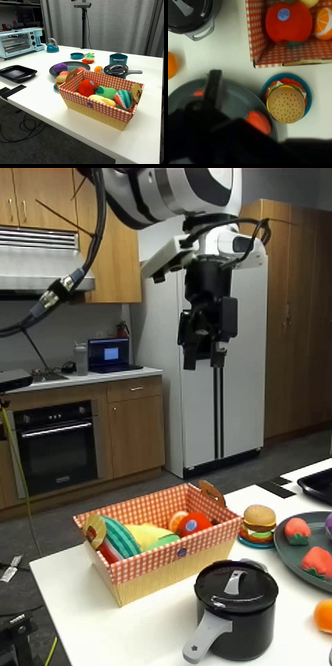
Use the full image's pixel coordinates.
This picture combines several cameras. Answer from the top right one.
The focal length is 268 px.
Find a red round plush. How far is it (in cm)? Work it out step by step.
Position in the image: (289, 22)
Edge pixels: (264, 23), (313, 20)
Span in the image = √((313 - 264)² + (23 - 20)²) = 49 px
Physical span ≈ 8.1 cm
Distance from the camera = focal length · physical span / span in the image = 268 · 8.1 / 49 = 44.3 cm
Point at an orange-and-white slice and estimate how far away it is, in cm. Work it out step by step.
Position in the image: (328, 23)
Edge pixels: (326, 40), (330, 7)
Span in the image = √((330 - 326)² + (40 - 7)²) = 33 px
Physical span ≈ 5.8 cm
Distance from the camera = focal length · physical span / span in the image = 268 · 5.8 / 33 = 47.1 cm
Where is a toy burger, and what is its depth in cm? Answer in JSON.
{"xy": [286, 104], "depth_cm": 48.0}
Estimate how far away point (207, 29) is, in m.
0.478
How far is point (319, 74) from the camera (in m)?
0.530
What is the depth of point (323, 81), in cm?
53.1
